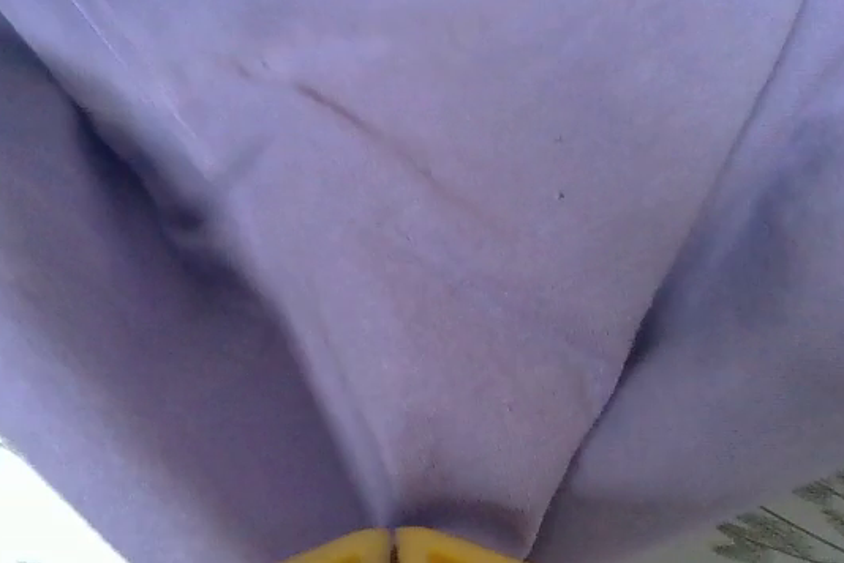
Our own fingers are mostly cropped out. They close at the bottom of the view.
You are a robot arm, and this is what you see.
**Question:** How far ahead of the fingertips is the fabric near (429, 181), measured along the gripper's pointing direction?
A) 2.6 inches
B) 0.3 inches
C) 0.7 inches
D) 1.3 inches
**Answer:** A)

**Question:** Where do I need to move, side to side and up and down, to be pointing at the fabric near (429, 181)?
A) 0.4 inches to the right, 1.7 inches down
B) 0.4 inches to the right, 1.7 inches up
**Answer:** B)

